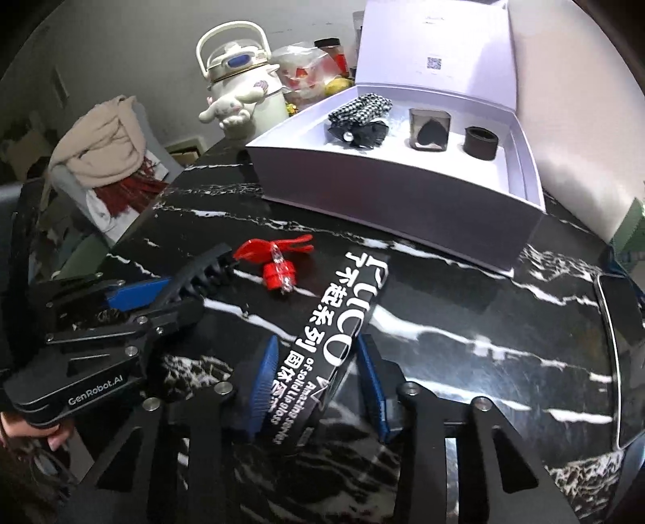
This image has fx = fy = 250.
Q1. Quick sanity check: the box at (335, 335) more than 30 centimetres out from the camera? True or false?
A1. False.

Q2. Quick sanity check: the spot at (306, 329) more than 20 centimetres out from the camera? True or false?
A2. False.

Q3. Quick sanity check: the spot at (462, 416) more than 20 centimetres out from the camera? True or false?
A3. False.

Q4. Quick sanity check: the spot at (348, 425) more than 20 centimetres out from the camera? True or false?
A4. False.

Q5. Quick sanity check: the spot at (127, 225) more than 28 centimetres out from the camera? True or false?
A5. True.

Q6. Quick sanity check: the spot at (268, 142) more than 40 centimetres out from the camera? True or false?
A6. False.

